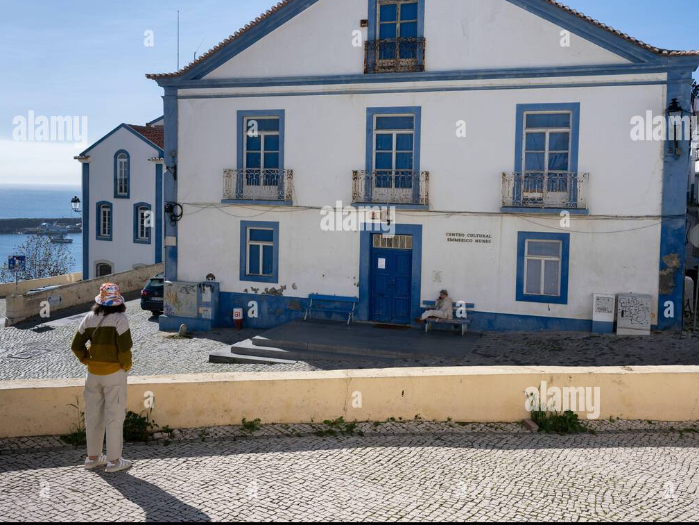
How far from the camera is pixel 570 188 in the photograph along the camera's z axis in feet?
46.2

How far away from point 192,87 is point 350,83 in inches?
172

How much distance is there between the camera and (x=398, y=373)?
7.36 m

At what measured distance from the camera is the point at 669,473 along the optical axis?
598 cm

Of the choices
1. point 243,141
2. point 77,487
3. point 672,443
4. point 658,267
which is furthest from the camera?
point 243,141

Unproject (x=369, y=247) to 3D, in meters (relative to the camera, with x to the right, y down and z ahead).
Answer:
(0.47, -0.36, 15.66)

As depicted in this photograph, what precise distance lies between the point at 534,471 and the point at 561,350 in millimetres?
7341

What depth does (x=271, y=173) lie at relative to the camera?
1632 cm

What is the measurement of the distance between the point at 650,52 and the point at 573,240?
4169mm

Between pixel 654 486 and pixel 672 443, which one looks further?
pixel 672 443

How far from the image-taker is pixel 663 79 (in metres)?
13.5

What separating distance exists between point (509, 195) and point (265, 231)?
6.14 m

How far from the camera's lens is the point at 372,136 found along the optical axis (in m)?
15.5

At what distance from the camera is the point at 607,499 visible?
17.5 ft

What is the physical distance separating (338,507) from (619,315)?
10.5 metres

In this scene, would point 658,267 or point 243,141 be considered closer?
point 658,267

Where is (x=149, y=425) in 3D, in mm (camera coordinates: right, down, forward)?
(-2045, 1662, 6742)

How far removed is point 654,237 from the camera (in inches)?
540

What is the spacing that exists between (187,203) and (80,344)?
38.7 feet

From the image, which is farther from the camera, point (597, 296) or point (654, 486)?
point (597, 296)

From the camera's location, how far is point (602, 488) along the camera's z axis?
5575 mm

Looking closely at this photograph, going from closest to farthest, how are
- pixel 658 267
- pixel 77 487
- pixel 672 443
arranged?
pixel 77 487 < pixel 672 443 < pixel 658 267
